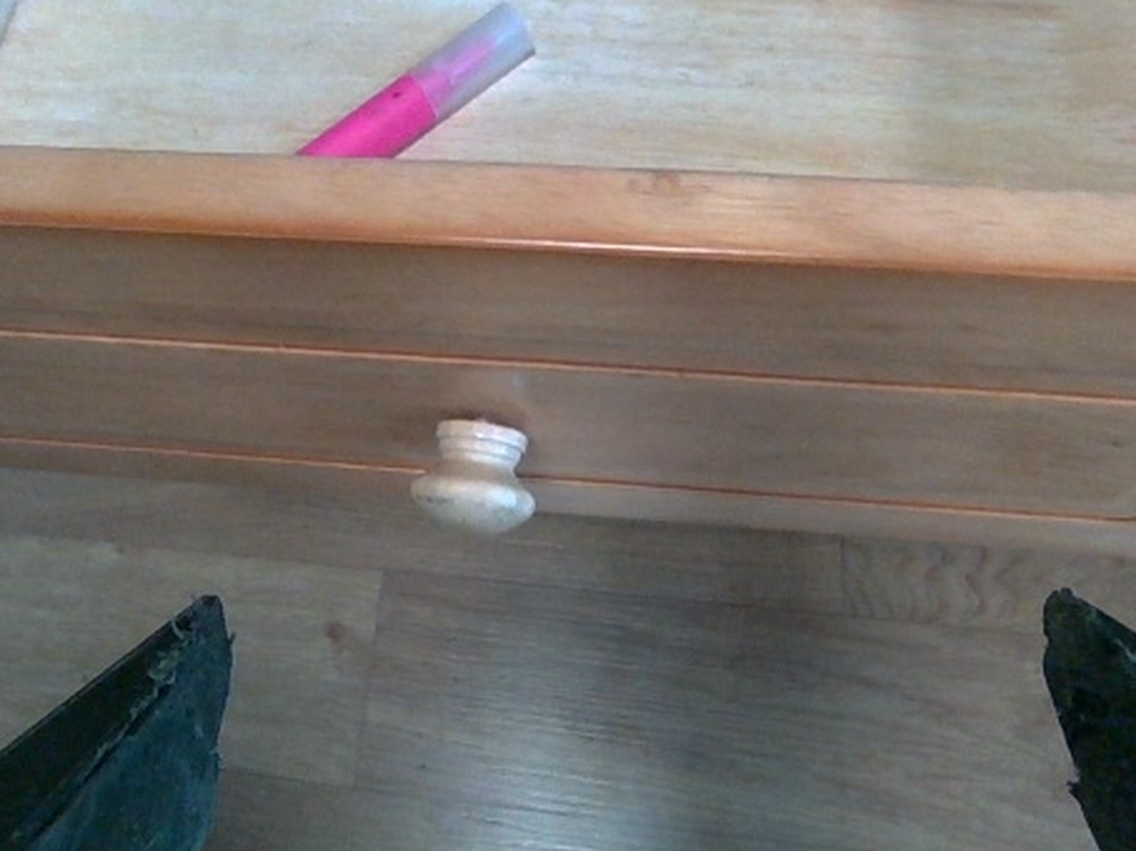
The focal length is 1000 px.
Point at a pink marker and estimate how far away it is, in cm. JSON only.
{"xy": [406, 98], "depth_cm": 26.4}
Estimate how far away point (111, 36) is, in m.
0.298
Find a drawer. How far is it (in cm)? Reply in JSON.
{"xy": [862, 231], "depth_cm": 13.0}
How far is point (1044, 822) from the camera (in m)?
0.464
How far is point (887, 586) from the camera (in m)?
0.511
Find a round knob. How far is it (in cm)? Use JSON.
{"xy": [476, 479], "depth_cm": 19.2}
